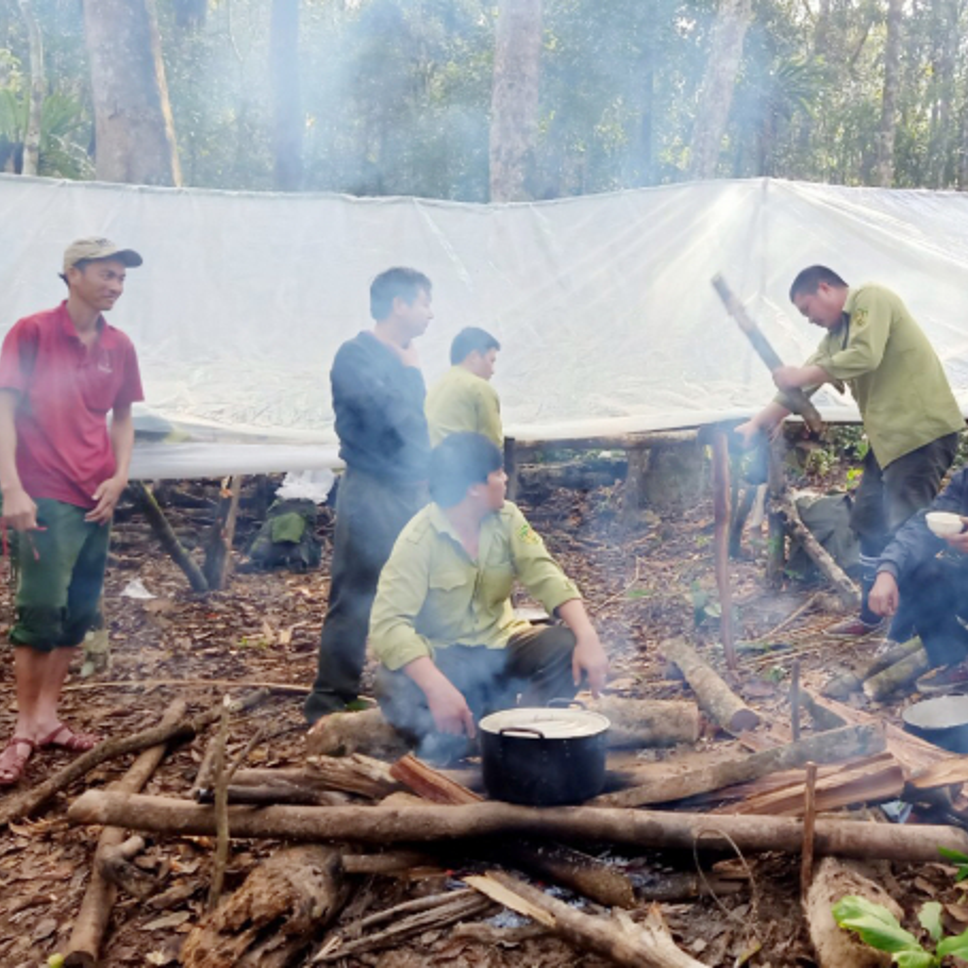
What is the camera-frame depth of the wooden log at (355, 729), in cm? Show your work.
Opposite edges: (304, 742), (407, 747)
True size across the line of sight: about 36.5 cm
Size in the image = sqrt((407 - 304)^2 + (747 - 742)^2) = 103 px
Focal length: about 990 px
Depth = focal length * true size / size in the image = 990 * 36.5 / 103 = 350.8 cm
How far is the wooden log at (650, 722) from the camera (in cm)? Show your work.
Opposite edges: (587, 708), (698, 709)
True size across the line of sight: about 38.8 cm
Size in the image = sqrt((698 - 587)^2 + (709 - 708)^2) = 111 px
Depth = focal length * true size / size in the image = 990 * 38.8 / 111 = 346.1 cm
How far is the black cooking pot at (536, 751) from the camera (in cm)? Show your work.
Opposite edges: (479, 756), (607, 756)
True size across the line of sight: about 34.5 cm
Size in the image = 607 - 479 = 128 px
Depth = focal length * true size / size in the image = 990 * 34.5 / 128 = 266.8 cm
